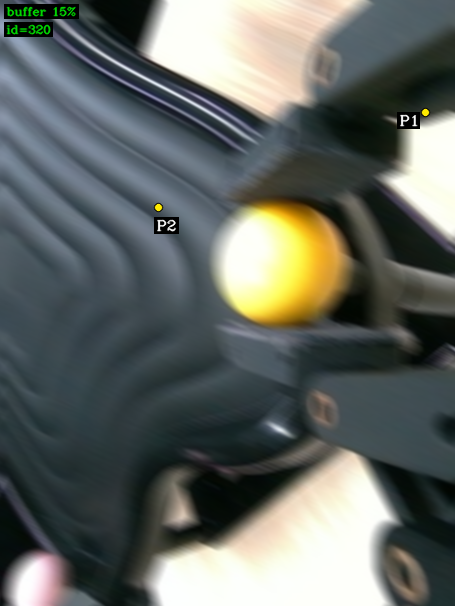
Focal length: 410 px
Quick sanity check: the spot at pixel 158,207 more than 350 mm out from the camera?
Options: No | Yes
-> No
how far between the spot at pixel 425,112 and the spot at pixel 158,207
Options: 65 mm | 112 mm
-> 112 mm
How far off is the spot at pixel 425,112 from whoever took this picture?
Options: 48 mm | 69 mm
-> 69 mm
